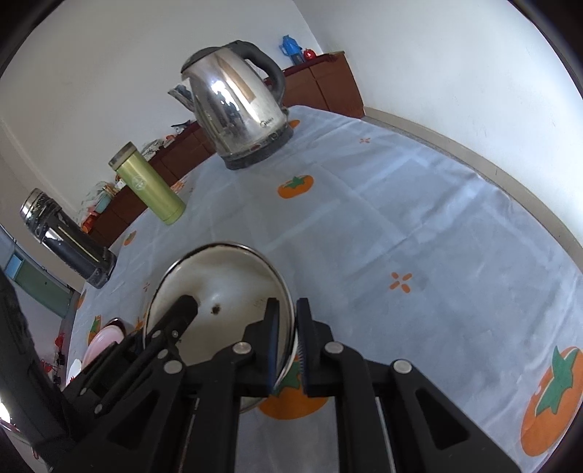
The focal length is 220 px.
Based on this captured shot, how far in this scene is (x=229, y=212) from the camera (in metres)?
0.323

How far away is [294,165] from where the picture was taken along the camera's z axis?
32.2cm

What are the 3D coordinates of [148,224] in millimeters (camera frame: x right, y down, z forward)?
(-346, -63, 491)

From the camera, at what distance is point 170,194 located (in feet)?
1.280

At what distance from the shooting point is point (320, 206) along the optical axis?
24.3cm

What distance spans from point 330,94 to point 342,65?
1.167 feet

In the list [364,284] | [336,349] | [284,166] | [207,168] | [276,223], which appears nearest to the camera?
[336,349]

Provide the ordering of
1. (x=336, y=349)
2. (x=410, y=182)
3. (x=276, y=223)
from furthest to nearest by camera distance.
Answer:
(x=276, y=223)
(x=410, y=182)
(x=336, y=349)

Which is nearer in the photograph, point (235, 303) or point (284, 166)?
point (235, 303)

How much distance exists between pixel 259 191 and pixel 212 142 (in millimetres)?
192

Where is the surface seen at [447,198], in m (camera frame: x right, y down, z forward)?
(0.159, -0.049, 0.171)

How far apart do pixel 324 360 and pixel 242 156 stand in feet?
1.280

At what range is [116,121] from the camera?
156.8cm

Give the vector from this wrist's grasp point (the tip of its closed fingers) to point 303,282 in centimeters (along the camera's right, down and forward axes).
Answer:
(1.5, -0.7, 6.6)

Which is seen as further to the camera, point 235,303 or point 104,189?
point 104,189

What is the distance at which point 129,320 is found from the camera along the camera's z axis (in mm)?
290

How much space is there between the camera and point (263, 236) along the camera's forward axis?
25.4 cm

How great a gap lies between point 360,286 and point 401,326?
48mm

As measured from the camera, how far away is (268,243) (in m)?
0.243

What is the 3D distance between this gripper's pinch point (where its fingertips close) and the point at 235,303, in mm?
38

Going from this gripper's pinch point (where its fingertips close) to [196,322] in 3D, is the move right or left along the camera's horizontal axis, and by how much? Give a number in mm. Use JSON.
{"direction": "left", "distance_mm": 64}

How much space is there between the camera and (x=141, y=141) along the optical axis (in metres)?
1.837

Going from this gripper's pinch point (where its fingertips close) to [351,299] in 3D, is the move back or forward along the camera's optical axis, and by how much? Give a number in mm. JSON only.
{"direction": "forward", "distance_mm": 36}

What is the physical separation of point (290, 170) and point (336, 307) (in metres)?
0.224

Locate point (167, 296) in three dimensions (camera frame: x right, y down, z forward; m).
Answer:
(-0.084, 0.034, 0.141)

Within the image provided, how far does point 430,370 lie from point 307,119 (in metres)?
0.486

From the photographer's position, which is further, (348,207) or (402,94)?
(402,94)
